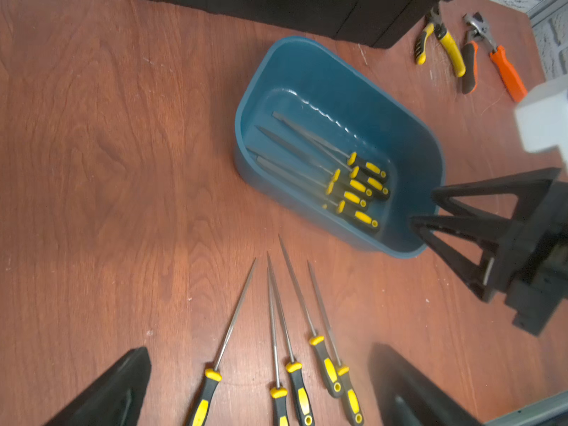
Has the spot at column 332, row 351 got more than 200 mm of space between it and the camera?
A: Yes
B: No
A
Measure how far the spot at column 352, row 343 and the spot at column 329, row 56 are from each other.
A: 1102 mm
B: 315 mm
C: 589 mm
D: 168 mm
B
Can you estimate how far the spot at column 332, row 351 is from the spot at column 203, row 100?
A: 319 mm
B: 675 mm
A
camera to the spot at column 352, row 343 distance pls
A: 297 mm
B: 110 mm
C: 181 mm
A
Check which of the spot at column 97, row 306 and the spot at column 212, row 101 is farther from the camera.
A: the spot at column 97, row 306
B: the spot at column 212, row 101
B
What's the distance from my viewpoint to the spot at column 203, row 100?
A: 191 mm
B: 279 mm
B
